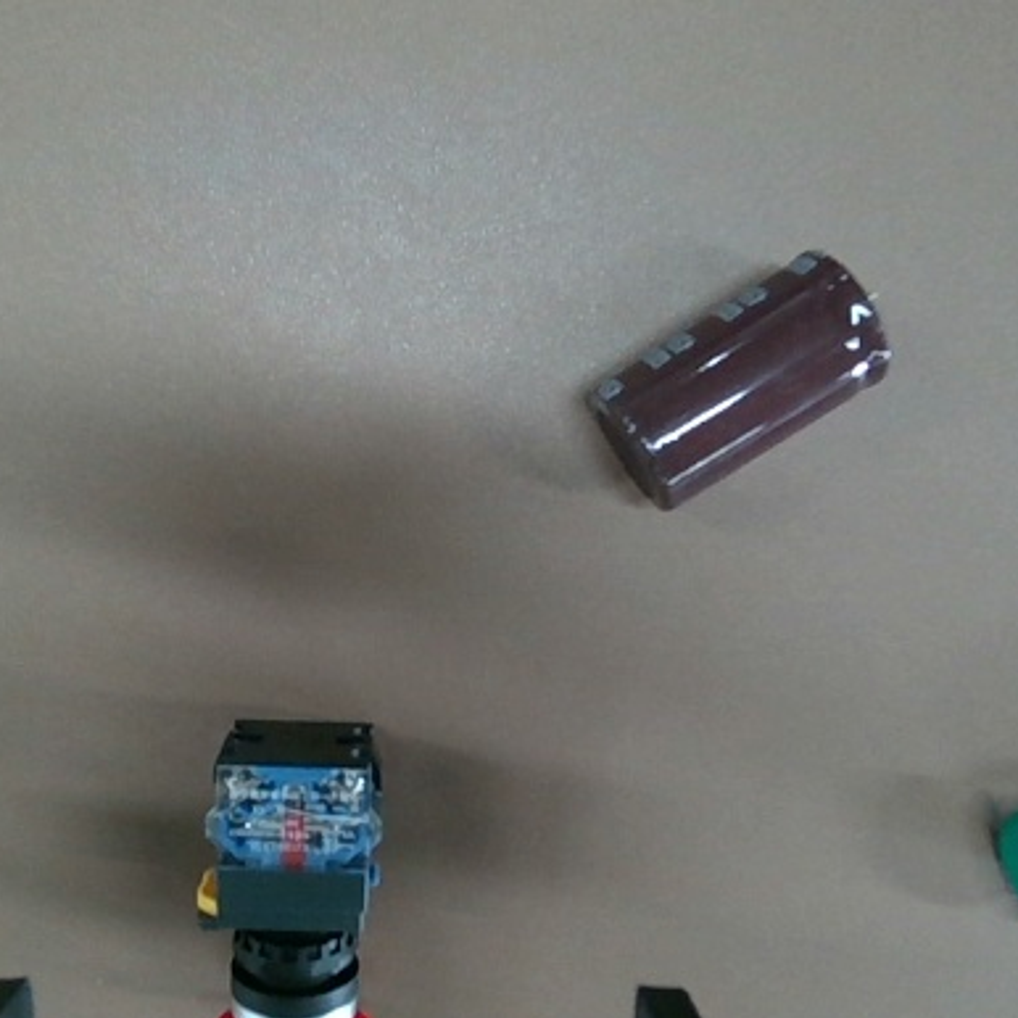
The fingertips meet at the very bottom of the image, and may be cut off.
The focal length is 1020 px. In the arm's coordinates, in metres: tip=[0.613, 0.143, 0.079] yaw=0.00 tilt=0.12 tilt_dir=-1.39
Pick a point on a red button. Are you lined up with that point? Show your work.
Red button: pixel (294, 911)
Going straight down, the gripper lands at: (351, 860)
Offset right in the image ≈ -0.012 m
Offset up in the image ≈ -0.011 m
Image right, in the arm's axes = (cos(yaw), sin(yaw)) = (cos(0.00), sin(0.00)) = (1.000, 0.000)
Image up, in the arm's axes = (-sin(yaw), cos(yaw)) = (0.000, 1.000)
Move = offset right × image right + offset up × image up = -0.012 × (1.000, 0.000) + (-0.011) × (0.000, 1.000) = (-0.012, -0.011) m
Target = tip + move = (0.613, 0.143) + (-0.012, -0.011) = (0.601, 0.132) m
Distance to move = √((-0.012)² + (-0.011)²) = 0.016 m
Lined up (within 0.02 m)? 0.016 < 0.02, so yes
